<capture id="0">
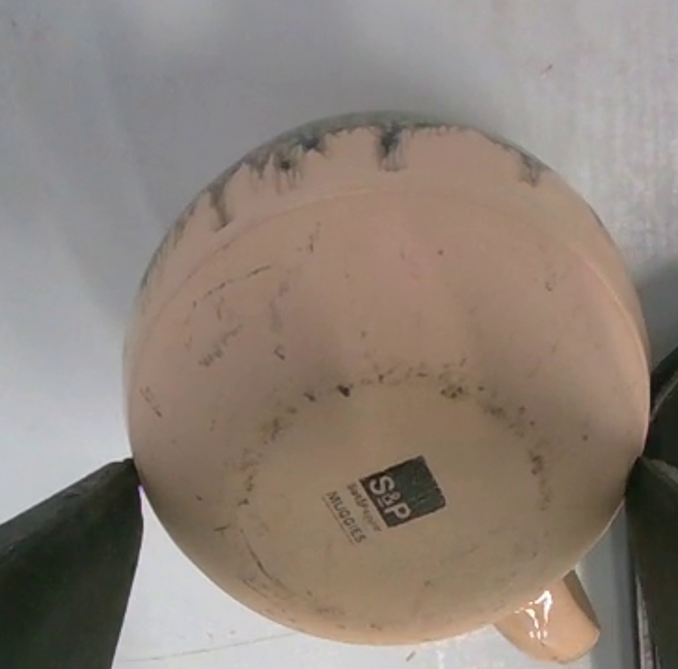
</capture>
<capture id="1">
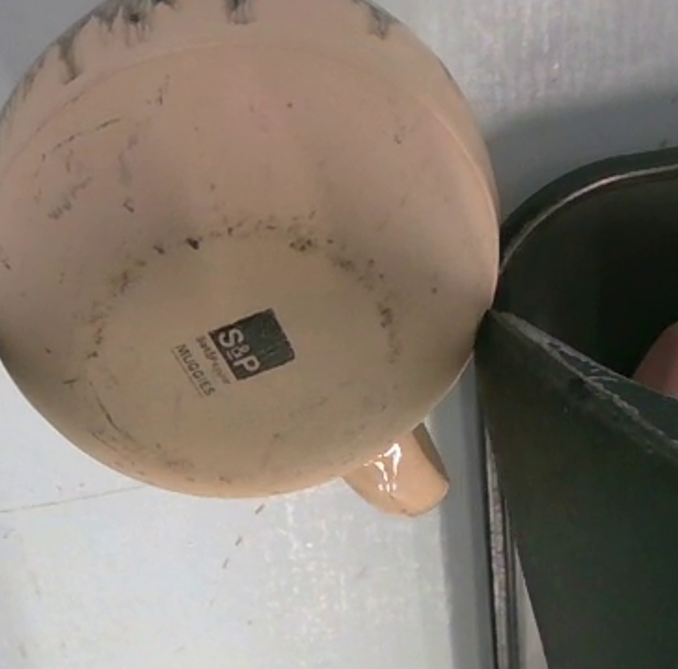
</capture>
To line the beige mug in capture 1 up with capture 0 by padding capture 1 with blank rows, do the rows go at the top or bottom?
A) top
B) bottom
A

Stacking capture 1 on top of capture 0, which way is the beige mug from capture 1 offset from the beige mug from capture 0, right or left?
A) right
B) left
B

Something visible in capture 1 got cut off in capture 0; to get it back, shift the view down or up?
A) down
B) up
A

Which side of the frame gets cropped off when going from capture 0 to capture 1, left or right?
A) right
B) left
B

